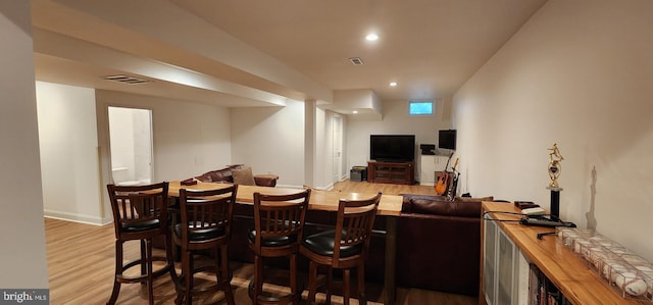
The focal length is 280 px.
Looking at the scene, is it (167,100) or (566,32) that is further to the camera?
(167,100)

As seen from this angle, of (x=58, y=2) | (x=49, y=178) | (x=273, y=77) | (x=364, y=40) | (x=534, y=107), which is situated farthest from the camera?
(x=49, y=178)

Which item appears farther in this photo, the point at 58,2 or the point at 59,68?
the point at 59,68

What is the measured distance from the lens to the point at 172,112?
5941 millimetres

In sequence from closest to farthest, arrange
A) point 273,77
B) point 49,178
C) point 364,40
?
1. point 364,40
2. point 273,77
3. point 49,178

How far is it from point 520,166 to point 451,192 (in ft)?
11.7

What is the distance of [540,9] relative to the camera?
7.32 feet

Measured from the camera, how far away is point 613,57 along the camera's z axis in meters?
1.41

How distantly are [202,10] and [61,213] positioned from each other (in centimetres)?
489

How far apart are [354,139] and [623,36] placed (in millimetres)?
7853

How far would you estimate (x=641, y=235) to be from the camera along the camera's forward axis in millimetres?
1229

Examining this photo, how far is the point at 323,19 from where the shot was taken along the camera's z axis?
2514 millimetres

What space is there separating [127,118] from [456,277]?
7.61m

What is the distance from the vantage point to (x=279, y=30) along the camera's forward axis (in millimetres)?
2762

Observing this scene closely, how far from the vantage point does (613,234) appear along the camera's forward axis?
1.39 m

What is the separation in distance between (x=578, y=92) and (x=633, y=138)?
1.74ft

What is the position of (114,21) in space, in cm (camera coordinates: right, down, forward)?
(-139, -85, 184)

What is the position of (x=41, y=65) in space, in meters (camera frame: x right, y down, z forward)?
(-3.05, -0.93, 3.02)

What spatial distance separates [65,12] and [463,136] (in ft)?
19.3

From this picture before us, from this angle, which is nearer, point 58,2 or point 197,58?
point 58,2

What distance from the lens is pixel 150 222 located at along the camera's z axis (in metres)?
2.34

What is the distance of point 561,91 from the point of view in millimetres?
1892

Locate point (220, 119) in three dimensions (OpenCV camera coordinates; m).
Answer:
(-2.77, -0.86, 7.40)
